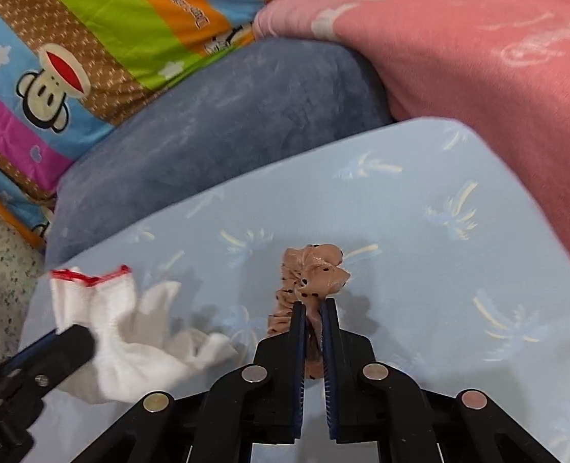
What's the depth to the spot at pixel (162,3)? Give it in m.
0.566 m
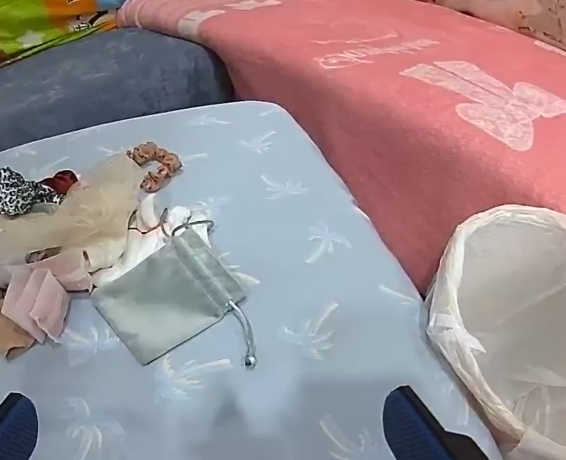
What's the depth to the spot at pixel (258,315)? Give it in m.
0.307 m
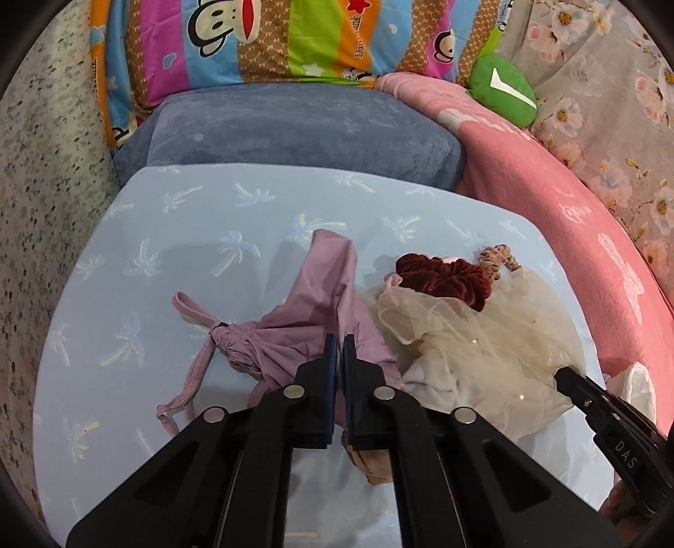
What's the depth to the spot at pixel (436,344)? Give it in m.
0.142 m
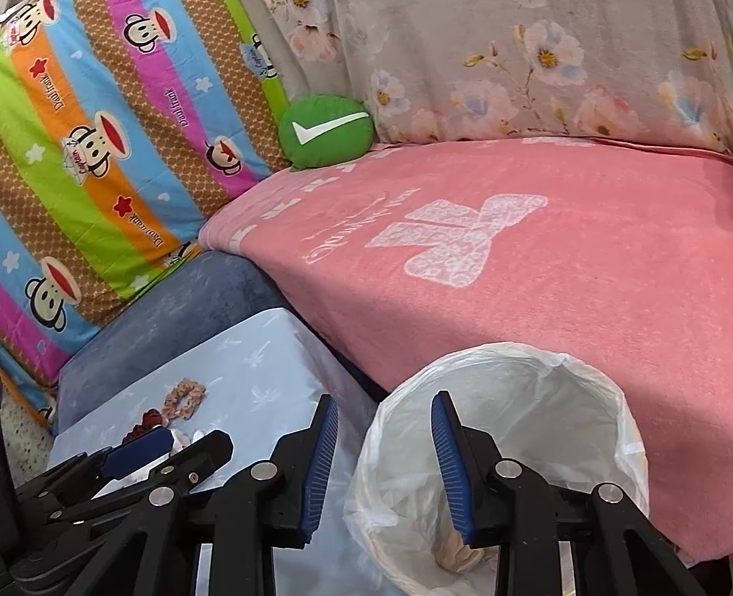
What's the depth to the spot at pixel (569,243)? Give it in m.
0.394 m
